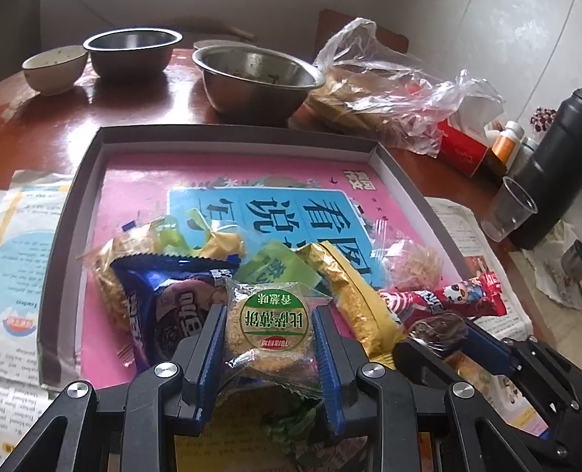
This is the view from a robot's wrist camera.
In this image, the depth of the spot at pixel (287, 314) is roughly 112 mm.
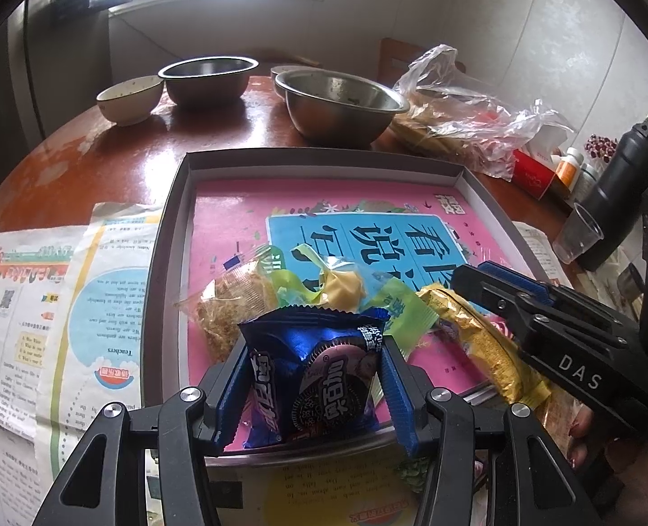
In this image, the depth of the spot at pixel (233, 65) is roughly 387 mm.
